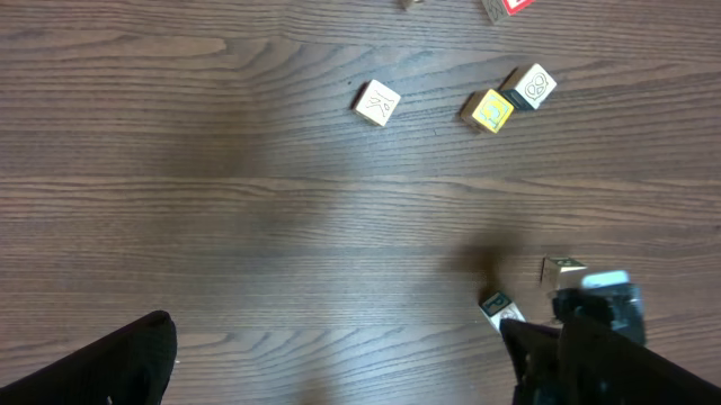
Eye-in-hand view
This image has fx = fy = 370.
1. To stop the pale cream wooden cube @ (376, 105) from being pushed sideways into the yellow wooden cube @ (487, 111), which side of the pale cream wooden cube @ (376, 105) should a stopper go on, left or right, as the camera sees it?
Right.
2. In a left-right flipped copy of this picture, which side would the yellow wooden cube @ (487, 111) be on relative to the pale cream wooden cube @ (376, 105), right or left?
Left.
